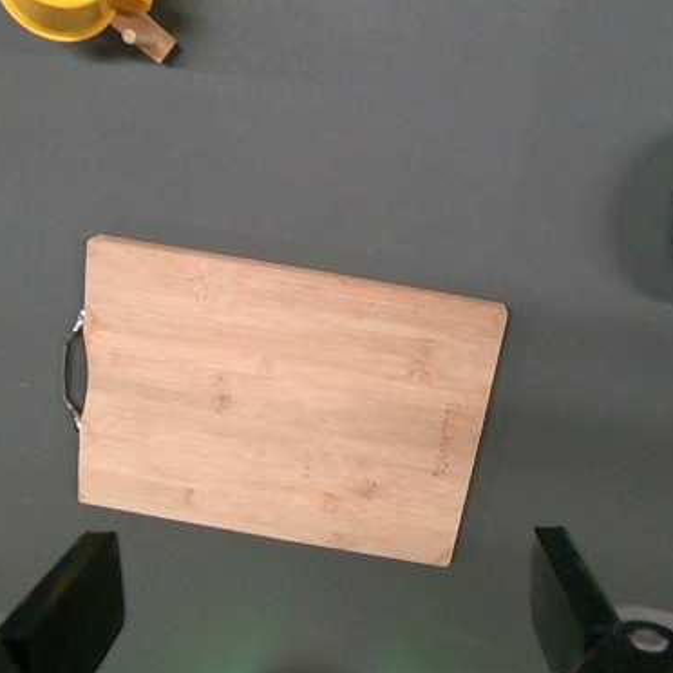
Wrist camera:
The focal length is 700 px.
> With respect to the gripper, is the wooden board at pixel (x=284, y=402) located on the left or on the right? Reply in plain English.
Easy: left.
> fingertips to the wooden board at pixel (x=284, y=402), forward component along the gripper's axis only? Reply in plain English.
About 40.6 cm along the axis.
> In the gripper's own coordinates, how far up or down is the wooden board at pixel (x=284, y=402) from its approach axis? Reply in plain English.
Shift 4.9 cm down.
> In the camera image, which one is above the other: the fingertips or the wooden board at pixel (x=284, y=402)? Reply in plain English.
In the camera image, the wooden board at pixel (x=284, y=402) is above the fingertips.
